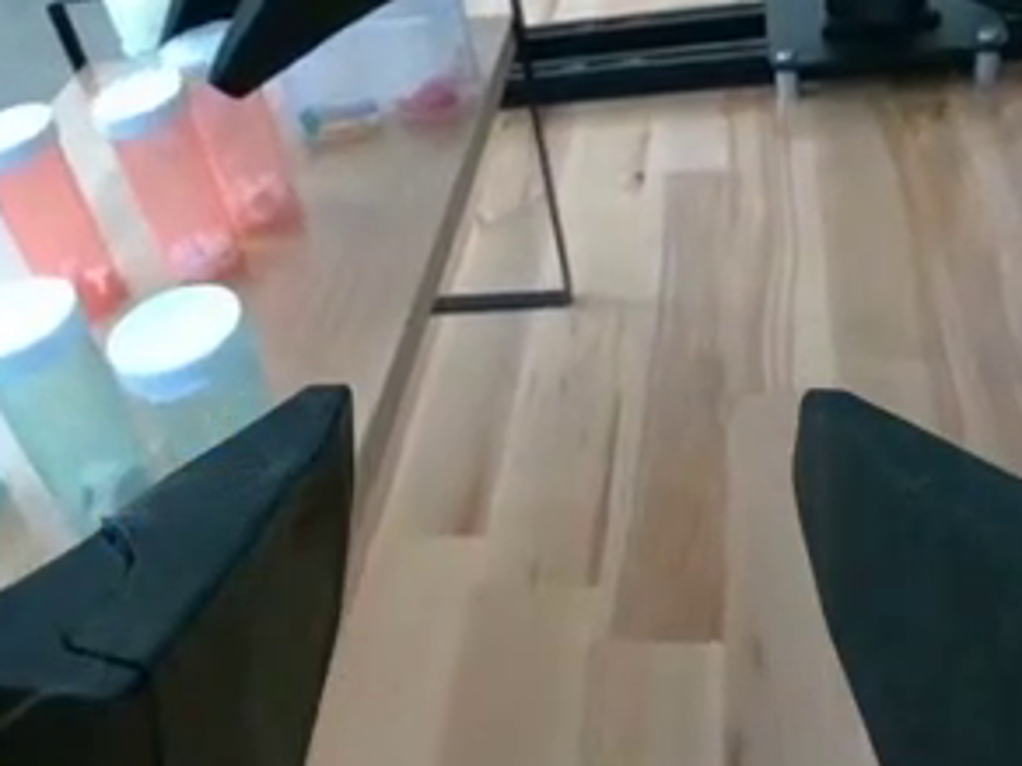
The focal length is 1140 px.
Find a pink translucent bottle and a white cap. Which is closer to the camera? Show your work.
Pink translucent bottle: pixel (141, 113), depth ≈ 30.8 cm
White cap: pixel (180, 327), depth ≈ 22.0 cm
Comparison: 22.0 < 30.8
Answer: white cap
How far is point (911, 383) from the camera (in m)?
0.454
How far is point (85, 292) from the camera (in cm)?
33.9
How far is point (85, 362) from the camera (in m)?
0.240
